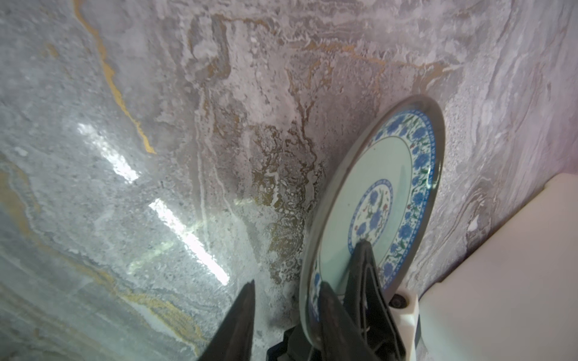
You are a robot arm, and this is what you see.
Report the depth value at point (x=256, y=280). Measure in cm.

~15.1cm

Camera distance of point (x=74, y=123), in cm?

~8.8cm

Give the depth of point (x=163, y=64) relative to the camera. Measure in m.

~0.092m

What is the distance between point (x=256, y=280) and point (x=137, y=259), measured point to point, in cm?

~7.7cm

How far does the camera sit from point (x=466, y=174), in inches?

~8.0in

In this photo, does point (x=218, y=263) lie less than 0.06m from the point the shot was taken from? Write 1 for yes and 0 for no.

0

